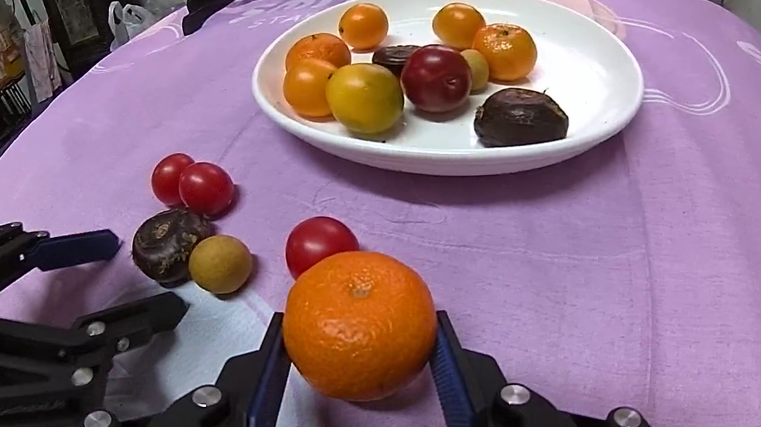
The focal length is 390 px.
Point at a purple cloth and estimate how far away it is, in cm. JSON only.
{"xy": [684, 271], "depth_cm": 12.4}
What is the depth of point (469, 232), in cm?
16.5
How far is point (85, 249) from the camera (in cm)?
17.8
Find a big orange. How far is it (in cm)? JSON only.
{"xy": [359, 314], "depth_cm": 9.8}
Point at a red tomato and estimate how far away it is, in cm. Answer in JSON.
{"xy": [317, 238], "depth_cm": 14.7}
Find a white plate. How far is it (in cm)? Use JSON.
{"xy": [586, 67], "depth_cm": 21.9}
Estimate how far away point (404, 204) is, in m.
0.181
